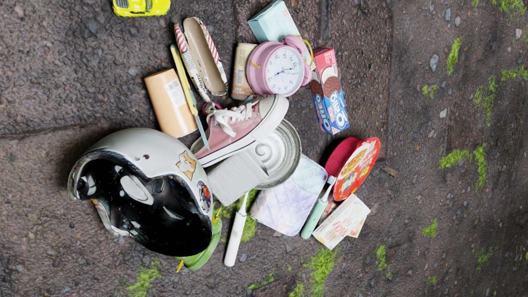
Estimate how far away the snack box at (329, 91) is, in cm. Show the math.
Opposite edges: (318, 48), (335, 133)
Physical size ≈ 21.3 cm
Size in pixels = √((335 − 318)² + (133 − 48)²) = 87 px
Focal length ≈ 380 px
Distance from the camera = focal length × physical size / size in pixels = 380 × 21.3 / 87 = 93.0 cm
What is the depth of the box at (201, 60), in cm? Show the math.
Opposite edges: (185, 18), (221, 96)
Physical size ≈ 16.6 cm
Size in pixels = √((221 − 185)² + (96 − 18)²) = 86 px
Distance from the camera = focal length × physical size / size in pixels = 380 × 16.6 / 86 = 73.3 cm
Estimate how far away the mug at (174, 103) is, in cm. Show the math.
Opposite edges: (157, 72), (182, 136)
Physical size ≈ 13.3 cm
Size in pixels = √((182 − 157)² + (136 − 72)²) = 69 px
Distance from the camera = focal length × physical size / size in pixels = 380 × 13.3 / 69 = 73.2 cm
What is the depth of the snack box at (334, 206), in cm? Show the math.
Opposite edges: (325, 206), (364, 221)
Physical size ≈ 12.0 cm
Size in pixels = √((364 − 325)² + (221 − 206)²) = 42 px
Distance from the camera = focal length × physical size / size in pixels = 380 × 12.0 / 42 = 108.6 cm
